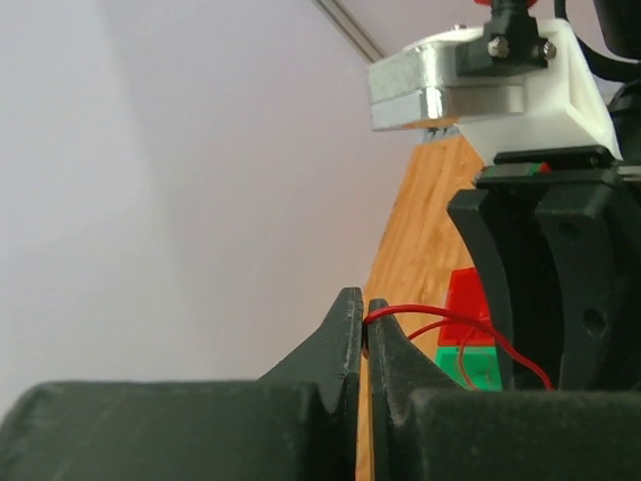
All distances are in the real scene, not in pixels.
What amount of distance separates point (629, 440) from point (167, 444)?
3.1cm

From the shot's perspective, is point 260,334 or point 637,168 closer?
point 637,168

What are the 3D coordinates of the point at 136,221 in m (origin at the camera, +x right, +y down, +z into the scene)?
(-0.248, -0.026, 0.689)

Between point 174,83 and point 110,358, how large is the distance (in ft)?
1.288

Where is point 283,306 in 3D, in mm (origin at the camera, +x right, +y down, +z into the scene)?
(-61, 111, 835)

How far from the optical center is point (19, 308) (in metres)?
0.601

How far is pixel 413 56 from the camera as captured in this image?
143mm

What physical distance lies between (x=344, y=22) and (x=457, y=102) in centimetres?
86.9

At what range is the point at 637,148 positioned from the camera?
16.8 centimetres

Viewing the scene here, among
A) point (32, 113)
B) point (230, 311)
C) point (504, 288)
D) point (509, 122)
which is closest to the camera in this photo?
point (509, 122)

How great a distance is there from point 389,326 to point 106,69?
26.76 inches

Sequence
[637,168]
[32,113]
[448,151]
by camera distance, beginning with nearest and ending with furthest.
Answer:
[637,168]
[32,113]
[448,151]

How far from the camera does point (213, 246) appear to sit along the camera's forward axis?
0.759 metres

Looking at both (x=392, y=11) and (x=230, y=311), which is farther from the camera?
(x=392, y=11)

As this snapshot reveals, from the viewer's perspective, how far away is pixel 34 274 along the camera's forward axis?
2.009ft

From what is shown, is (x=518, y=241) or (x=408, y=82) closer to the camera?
(x=408, y=82)

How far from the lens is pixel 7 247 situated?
0.596m

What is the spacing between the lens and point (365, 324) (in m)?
0.117

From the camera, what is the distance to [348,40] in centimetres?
95.3

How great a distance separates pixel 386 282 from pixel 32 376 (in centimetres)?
56.5

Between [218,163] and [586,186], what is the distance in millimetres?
680

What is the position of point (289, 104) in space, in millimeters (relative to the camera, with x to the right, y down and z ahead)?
(-51, -236, 860)

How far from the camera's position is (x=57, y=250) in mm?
628
